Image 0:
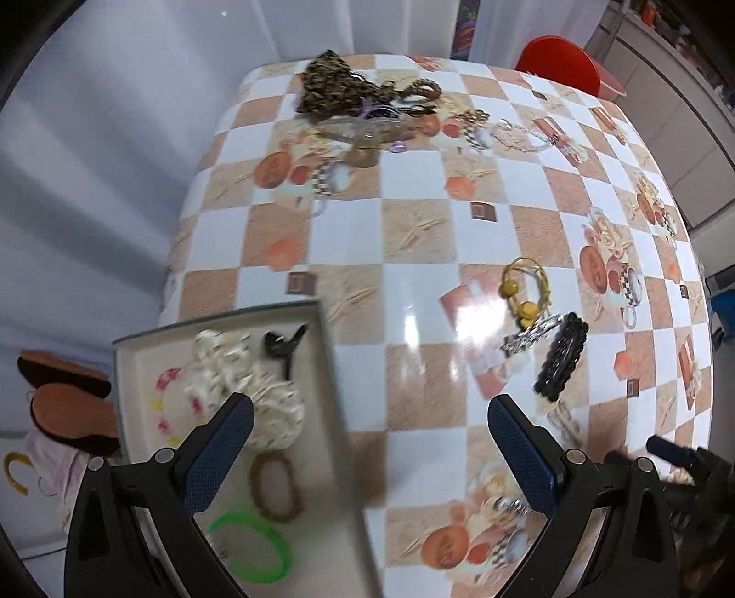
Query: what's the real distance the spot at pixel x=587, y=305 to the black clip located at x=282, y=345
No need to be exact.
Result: 276 mm.
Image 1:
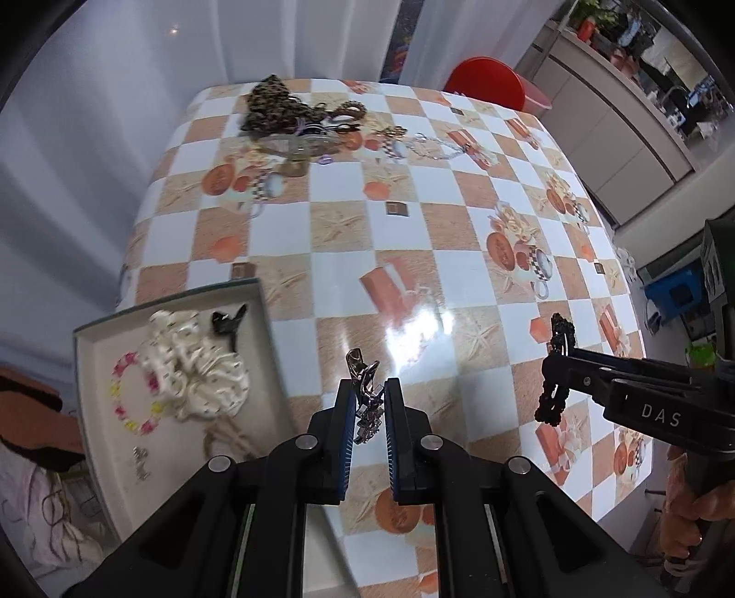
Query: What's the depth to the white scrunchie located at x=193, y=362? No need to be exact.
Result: 184 mm.
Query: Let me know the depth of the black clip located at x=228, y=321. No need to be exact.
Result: 213 mm.
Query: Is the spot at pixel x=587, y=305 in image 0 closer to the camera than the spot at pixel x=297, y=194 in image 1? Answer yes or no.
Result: Yes.
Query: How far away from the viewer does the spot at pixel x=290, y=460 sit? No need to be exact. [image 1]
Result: 71 mm.
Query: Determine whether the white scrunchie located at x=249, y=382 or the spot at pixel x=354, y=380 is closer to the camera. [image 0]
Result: The white scrunchie located at x=249, y=382.
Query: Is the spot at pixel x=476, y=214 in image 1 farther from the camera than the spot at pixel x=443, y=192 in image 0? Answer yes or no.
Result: Yes.
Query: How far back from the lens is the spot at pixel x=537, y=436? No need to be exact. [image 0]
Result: 74 mm.
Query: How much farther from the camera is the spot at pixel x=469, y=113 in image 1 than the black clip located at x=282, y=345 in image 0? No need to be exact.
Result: 223 mm.
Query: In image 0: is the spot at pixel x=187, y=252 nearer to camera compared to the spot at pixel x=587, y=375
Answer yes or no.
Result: No.
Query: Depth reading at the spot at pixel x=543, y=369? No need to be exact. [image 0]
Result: 207 mm.
